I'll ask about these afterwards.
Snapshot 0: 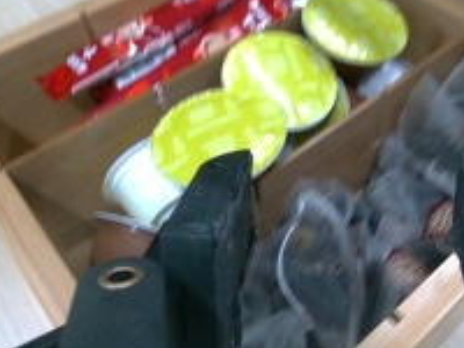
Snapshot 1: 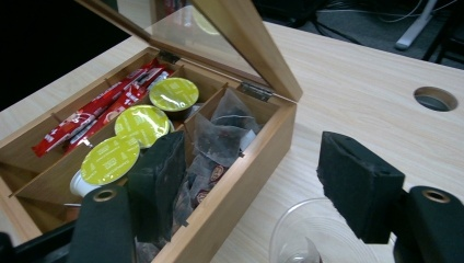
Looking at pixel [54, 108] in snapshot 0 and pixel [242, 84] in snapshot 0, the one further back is pixel [54, 108] in snapshot 0.
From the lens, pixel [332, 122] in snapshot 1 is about 31.1 cm away.
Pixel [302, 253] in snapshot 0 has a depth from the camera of 16.1 cm.
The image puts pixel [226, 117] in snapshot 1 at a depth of 23.9 cm.
